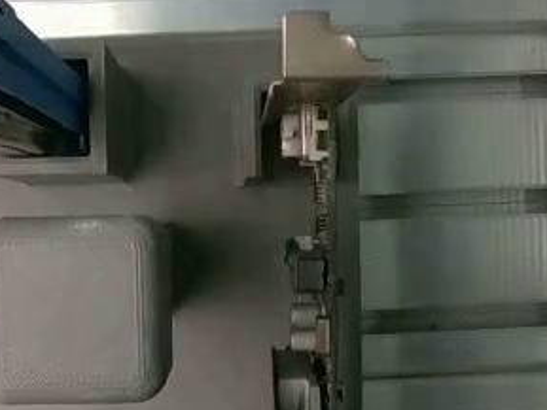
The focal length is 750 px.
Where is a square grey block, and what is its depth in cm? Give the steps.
Position in the image: (74, 288)
Edge pixels: (72, 219), (77, 404)
Size in the image = √((77 − 72)² + (404 − 219)²) = 185 px
Actual size ≈ 2.8 cm
Distance from the camera = focal length × actual size / size in the image = 750 × 2.8 / 185 = 11.4 cm
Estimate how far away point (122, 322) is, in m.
0.112
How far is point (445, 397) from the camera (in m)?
0.260
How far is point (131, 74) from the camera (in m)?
0.253
